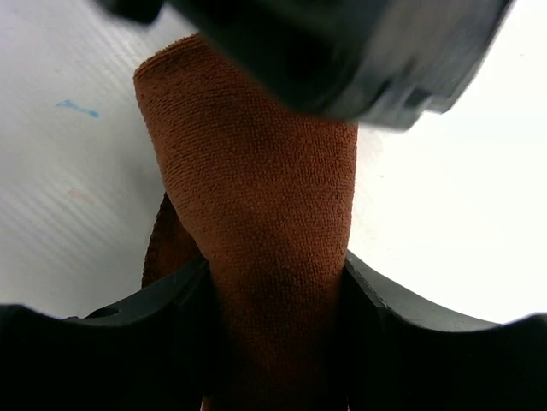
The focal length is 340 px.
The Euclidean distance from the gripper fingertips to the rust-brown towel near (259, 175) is 56 millimetres.
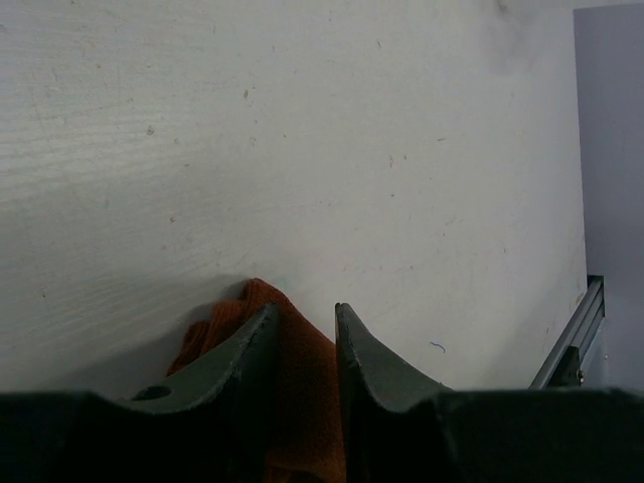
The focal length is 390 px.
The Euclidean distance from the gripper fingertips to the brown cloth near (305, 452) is 50 millimetres.
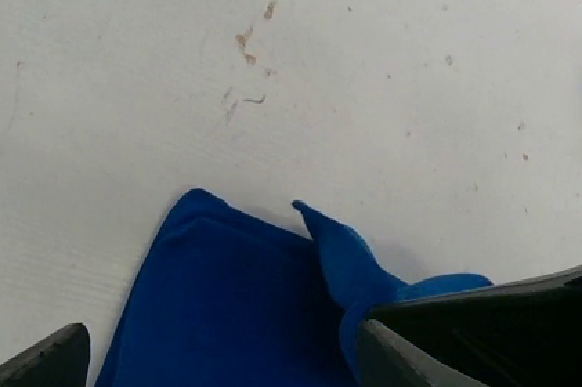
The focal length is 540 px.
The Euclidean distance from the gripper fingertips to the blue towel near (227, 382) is 178 millimetres.
